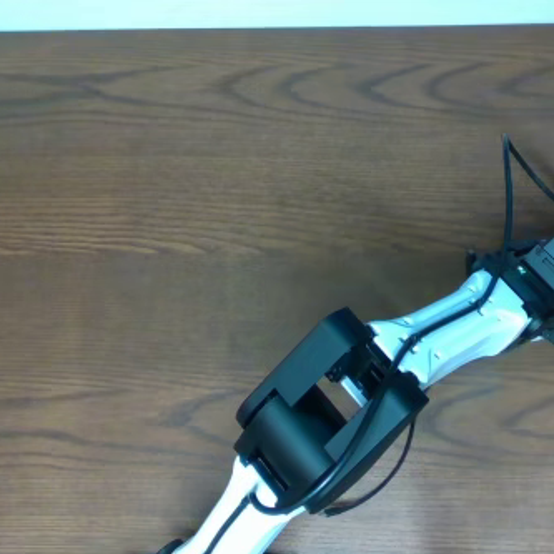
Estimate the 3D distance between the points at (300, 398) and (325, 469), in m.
0.052
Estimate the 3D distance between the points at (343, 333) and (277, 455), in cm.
9.9
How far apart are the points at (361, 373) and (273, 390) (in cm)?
6.4
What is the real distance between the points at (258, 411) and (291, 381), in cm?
3.7
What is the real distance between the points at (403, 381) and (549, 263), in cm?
26.9
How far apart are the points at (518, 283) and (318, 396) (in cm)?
21.9
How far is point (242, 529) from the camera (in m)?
0.592
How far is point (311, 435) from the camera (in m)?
0.527
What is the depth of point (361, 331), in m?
0.525
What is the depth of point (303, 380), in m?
0.525
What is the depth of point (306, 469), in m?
0.522
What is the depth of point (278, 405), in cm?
53.5
